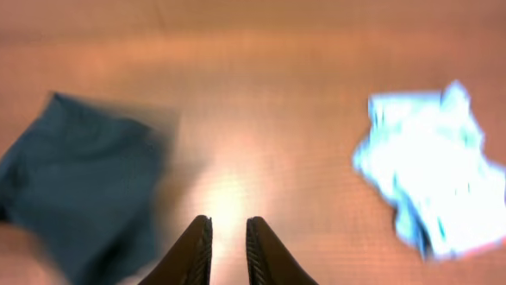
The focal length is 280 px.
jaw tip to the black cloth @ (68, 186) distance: 40.6 centimeters
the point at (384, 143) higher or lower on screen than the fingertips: higher
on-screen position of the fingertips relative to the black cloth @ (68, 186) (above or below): below
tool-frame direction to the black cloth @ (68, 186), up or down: down
